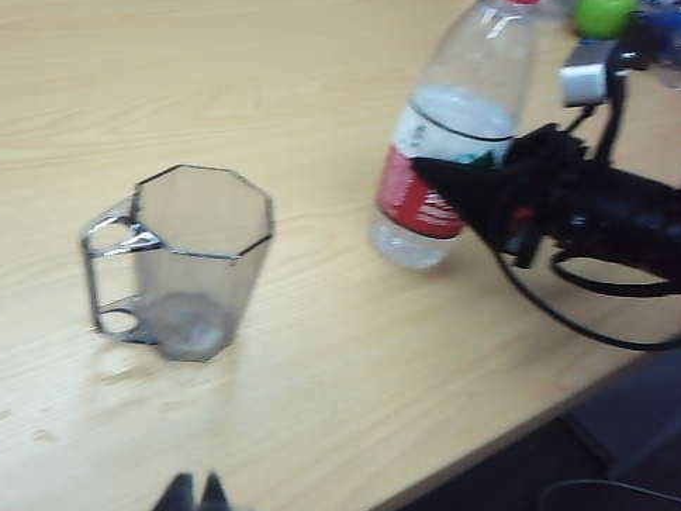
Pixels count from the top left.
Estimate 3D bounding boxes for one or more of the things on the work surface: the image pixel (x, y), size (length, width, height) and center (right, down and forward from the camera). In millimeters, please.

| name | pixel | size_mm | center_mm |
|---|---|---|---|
| clear glass mug | [200, 237] | [102, 74, 102] | [-101, 9, 380] |

